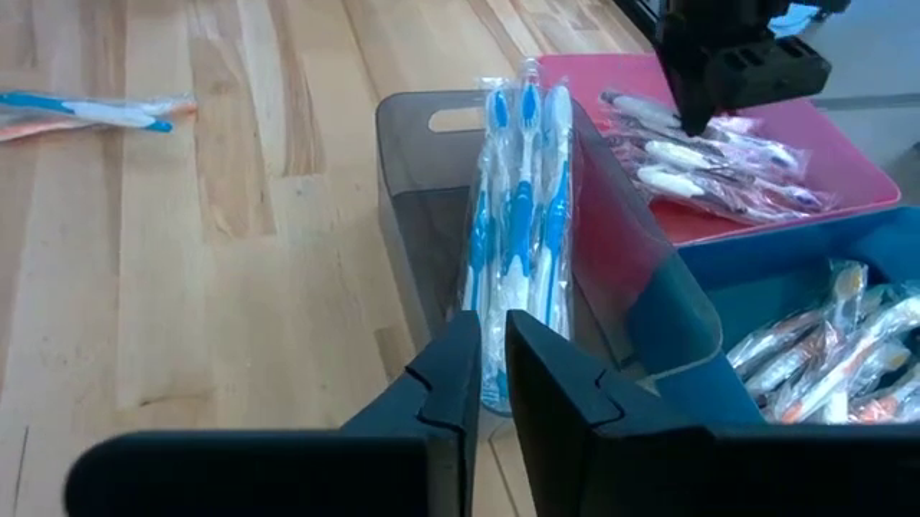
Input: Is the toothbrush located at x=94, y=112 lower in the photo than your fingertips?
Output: no
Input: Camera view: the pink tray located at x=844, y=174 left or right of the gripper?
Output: right
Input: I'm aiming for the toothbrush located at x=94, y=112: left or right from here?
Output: left
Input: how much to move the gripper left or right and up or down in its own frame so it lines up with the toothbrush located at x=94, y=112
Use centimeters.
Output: 25.7 to the left; 3.6 up
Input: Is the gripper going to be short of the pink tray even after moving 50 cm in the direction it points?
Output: no
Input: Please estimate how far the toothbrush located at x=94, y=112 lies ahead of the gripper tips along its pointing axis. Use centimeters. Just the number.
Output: 23.1
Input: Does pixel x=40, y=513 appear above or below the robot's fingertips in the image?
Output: below
